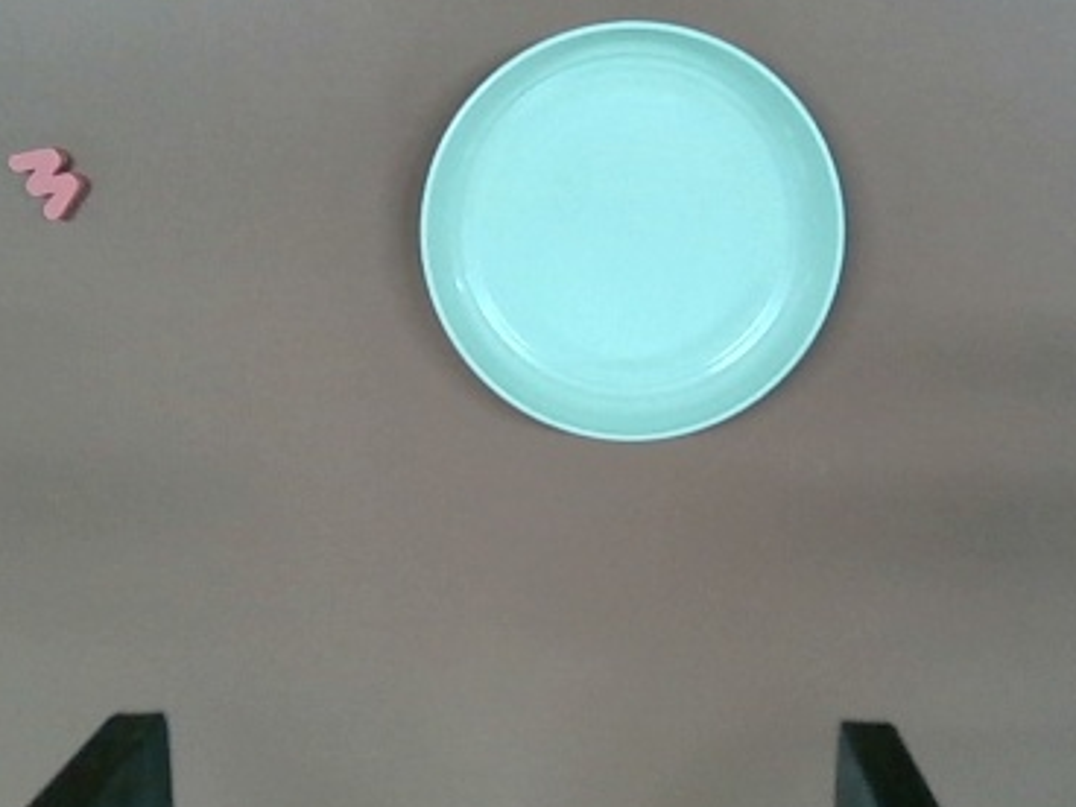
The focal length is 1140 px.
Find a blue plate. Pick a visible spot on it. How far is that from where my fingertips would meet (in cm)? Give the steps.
Where the fingertips would meet: pixel (514, 747), depth ≈ 16.4 cm
Blue plate: pixel (630, 220), depth ≈ 54.9 cm
Ahead = object depth - fingertip depth = 54.9 - 16.4 = 38.5 cm
Right of the fingertips ≈ 3.1 cm
Down from the fingertips ≈ -11.5 cm
Distance = √(ahead² + right² + down²) = √(38.5² + 3.1² + (-11.5)²) = 40.3 cm
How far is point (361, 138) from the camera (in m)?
0.547
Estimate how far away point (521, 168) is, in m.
0.542
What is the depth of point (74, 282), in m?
0.567
